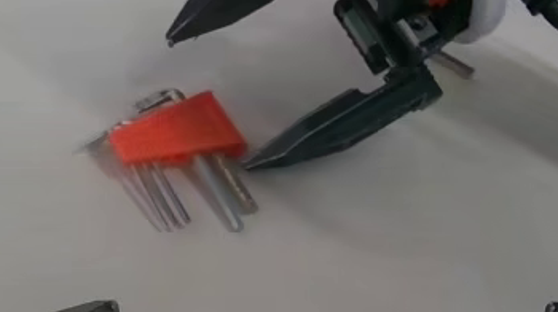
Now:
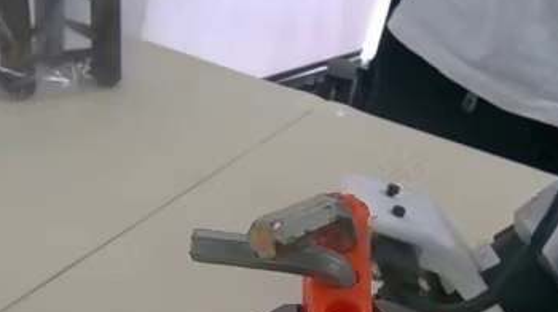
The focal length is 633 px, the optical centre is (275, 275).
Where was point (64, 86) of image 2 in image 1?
out of view
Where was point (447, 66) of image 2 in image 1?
out of view
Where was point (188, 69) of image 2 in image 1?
out of view
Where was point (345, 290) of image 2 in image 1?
moved
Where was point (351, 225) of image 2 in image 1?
moved
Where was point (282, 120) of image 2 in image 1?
out of view
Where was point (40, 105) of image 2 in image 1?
out of view
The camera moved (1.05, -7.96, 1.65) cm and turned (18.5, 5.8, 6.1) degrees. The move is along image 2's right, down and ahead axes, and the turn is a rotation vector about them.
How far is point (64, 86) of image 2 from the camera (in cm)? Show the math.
Match in image 1: out of view, so can't triangulate
Depth ≈ 63.1 cm
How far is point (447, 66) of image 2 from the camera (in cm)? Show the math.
Match in image 1: out of view, so can't triangulate
Depth ≈ 89.4 cm
